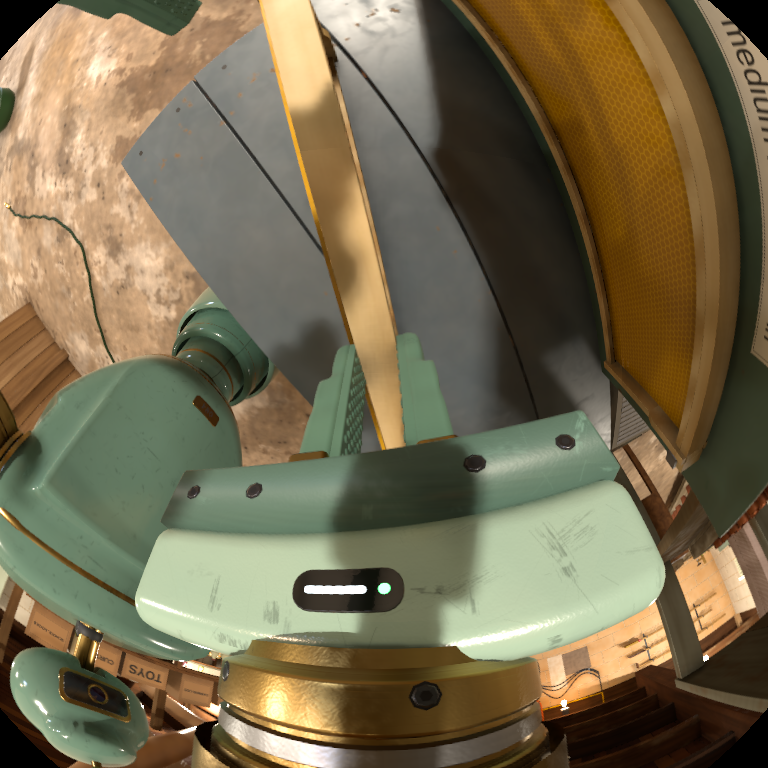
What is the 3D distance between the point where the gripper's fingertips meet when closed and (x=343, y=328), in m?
0.206

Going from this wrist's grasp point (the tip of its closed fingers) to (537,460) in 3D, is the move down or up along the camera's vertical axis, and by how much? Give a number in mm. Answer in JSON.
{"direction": "down", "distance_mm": 29}

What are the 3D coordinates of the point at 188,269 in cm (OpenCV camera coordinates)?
(-86.7, -50.8, 108.3)

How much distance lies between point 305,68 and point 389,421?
0.176 metres

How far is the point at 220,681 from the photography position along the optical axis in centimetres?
2.7

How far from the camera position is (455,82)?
18.5 cm

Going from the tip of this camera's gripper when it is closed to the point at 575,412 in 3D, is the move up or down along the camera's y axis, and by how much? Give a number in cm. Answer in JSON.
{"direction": "down", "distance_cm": 2.1}

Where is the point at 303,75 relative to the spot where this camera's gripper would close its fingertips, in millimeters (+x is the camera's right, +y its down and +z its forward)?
(-29, -104, -82)

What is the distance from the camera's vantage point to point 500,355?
367 mm

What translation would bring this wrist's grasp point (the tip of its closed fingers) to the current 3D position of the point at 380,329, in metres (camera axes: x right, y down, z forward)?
(0.000, -0.011, -0.017)

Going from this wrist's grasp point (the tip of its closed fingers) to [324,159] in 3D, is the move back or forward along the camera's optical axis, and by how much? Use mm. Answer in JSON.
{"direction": "back", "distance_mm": 60}

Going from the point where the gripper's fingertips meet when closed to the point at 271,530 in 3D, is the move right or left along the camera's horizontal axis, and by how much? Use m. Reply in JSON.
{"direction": "left", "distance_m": 0.022}

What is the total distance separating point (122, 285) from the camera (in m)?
1.083

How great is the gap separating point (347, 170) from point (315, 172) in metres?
0.013

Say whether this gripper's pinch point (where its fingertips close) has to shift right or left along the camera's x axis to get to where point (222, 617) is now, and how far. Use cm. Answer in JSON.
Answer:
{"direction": "left", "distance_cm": 2.7}

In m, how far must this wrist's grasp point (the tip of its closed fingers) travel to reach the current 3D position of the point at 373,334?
0.018

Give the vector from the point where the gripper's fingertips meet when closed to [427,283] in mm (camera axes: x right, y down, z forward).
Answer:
(49, -95, 163)

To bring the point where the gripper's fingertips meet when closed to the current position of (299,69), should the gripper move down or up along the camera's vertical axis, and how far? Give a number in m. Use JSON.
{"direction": "up", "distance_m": 0.107}

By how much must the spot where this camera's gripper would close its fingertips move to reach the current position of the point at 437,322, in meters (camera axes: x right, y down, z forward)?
(0.064, -0.057, 0.190)
